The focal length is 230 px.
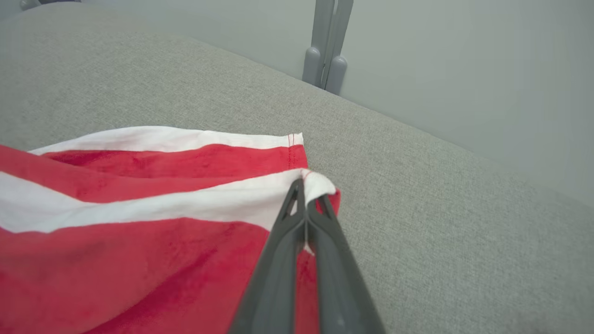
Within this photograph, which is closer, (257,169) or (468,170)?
(257,169)

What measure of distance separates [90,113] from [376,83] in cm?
54.2

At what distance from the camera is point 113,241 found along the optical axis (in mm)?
161

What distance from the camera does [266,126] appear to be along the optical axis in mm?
257

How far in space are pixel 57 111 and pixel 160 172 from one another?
16.6cm

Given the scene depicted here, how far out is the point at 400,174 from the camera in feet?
0.807

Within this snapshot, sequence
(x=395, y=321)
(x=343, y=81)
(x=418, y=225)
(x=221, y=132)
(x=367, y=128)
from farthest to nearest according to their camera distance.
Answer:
(x=343, y=81)
(x=367, y=128)
(x=221, y=132)
(x=418, y=225)
(x=395, y=321)

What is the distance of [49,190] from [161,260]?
0.110 metres

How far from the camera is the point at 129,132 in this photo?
0.220 m

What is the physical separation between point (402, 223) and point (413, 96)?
0.423 meters

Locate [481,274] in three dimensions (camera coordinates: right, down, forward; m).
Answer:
(0.166, 0.097, 0.199)

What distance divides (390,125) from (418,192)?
0.095m

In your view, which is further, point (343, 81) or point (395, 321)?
point (343, 81)

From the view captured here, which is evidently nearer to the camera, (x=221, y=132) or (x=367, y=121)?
(x=221, y=132)

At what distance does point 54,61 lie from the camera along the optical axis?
0.288m

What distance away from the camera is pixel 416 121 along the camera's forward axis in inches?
22.72

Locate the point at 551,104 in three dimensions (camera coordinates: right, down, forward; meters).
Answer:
(0.482, -0.116, 0.408)

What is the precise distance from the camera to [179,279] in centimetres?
16.2

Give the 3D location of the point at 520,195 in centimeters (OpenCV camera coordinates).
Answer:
(25.8, 3.4, 25.3)

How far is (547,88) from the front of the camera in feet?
1.286

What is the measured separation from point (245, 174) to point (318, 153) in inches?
3.22

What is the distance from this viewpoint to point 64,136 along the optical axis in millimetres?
228

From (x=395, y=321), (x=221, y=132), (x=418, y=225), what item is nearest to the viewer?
(x=395, y=321)
